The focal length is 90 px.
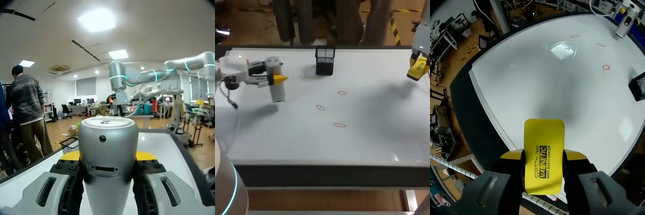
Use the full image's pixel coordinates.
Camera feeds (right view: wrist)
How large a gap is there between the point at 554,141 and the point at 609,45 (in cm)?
42.4

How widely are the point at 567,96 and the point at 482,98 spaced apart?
232 mm

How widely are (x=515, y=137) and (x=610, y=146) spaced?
0.823ft

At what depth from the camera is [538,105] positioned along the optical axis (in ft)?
0.718

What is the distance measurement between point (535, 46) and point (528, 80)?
12.4cm

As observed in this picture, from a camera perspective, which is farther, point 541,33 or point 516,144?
point 541,33

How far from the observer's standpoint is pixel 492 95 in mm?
235

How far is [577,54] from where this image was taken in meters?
0.237

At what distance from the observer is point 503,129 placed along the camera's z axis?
0.216m

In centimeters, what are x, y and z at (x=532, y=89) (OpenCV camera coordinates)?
(-1.2, -4.3, 22.7)

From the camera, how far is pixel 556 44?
249 mm

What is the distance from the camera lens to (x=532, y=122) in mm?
103

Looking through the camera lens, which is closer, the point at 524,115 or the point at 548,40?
the point at 524,115

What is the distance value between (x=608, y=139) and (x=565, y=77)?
0.205 metres

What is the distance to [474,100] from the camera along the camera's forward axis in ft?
0.784

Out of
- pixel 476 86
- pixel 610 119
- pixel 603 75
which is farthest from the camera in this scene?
pixel 476 86

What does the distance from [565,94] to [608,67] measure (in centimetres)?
19.0

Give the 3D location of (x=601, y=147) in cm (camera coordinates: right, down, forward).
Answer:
(16.4, 10.5, 18.6)

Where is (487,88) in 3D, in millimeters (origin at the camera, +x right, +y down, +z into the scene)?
(-144, -56, 241)

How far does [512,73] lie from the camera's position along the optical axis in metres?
0.241

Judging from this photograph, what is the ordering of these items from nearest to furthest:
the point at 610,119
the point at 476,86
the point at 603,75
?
the point at 610,119
the point at 603,75
the point at 476,86

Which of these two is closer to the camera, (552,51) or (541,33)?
(552,51)

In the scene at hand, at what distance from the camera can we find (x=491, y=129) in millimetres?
219
